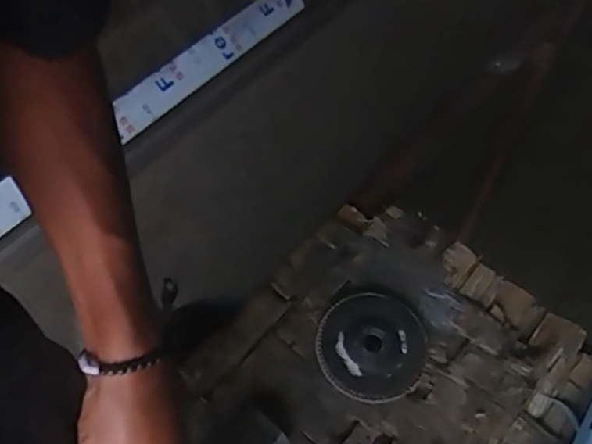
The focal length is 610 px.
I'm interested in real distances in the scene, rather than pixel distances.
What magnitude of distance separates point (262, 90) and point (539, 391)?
144.6cm

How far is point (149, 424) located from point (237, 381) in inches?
6.86

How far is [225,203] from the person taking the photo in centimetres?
164.2

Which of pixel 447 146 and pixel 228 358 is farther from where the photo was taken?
pixel 447 146

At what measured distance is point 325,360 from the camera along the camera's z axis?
20.43 inches

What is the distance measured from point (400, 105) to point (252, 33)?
492 millimetres

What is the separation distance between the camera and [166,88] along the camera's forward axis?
1678 millimetres

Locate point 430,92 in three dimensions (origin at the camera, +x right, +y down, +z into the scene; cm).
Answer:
(36.6, -35.2, 164.7)

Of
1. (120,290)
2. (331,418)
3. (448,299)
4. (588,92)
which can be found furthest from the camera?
(588,92)

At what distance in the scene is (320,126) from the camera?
68.50 inches

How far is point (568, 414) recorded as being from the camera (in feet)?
1.632

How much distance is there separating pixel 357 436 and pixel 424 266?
170 mm

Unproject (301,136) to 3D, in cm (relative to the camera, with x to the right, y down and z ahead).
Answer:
(1.6, -24.5, 173.4)

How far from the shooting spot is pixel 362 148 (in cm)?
171.0

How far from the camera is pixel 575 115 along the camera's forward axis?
156.4 centimetres

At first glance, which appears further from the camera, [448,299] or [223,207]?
[223,207]

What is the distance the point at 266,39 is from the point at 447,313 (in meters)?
1.478

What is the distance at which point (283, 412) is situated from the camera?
49.4 centimetres

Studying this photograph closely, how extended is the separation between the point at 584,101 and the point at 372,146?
0.552 m

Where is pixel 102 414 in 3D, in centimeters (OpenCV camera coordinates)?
(-10.7, 10.6, 33.4)

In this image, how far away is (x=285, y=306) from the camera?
546mm

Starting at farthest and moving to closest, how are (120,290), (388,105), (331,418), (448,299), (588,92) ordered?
(388,105) > (588,92) > (448,299) > (331,418) > (120,290)

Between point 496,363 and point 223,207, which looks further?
point 223,207
